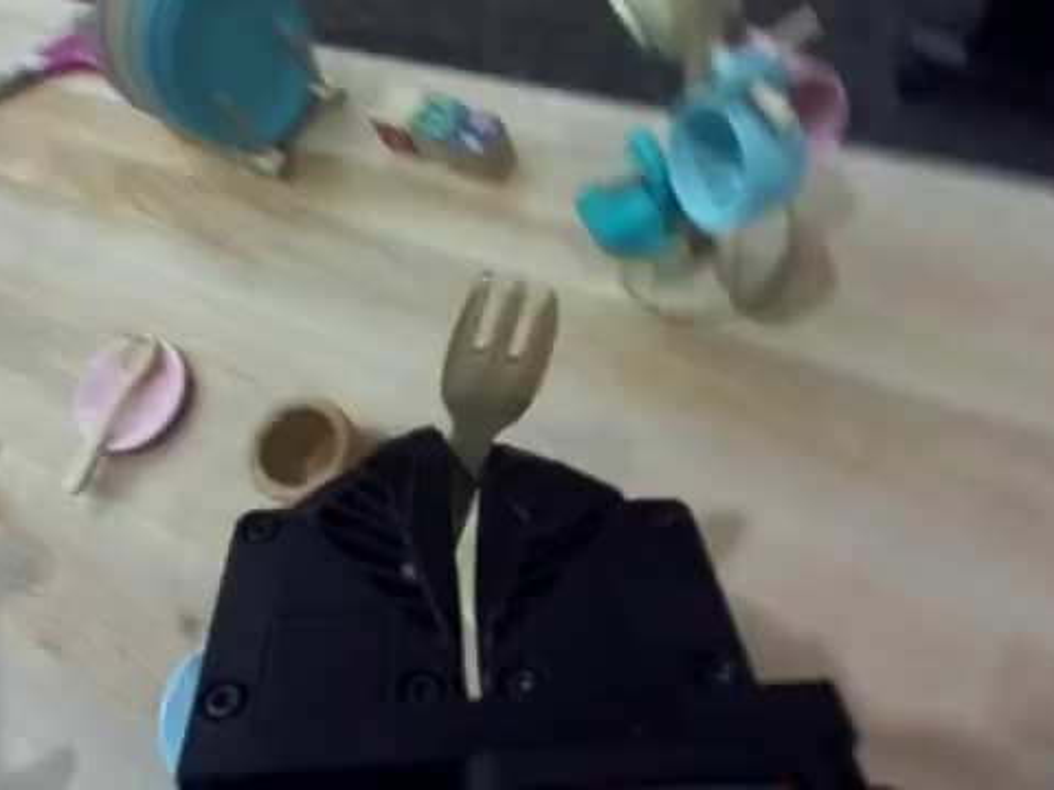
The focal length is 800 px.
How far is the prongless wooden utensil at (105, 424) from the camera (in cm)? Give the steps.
Actual size ≈ 10.8 cm
Opposite edges: (72, 492), (150, 336)
Size in pixels = √((150 - 72)² + (492 - 336)²) = 174 px
Depth = focal length × actual size / size in pixels = 800 × 10.8 / 174 = 49.7 cm
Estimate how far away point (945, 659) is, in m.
0.357
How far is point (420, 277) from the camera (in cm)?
50.5
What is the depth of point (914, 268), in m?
0.427
